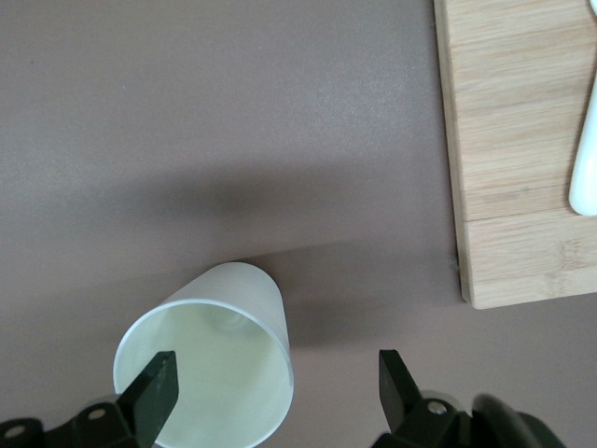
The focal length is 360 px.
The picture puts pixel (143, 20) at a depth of 20 cm.
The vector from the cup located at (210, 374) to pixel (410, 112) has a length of 19 cm.
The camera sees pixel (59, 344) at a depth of 24 cm.
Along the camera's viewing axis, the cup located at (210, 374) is 20 cm out.
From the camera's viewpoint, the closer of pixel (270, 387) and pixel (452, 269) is pixel (270, 387).
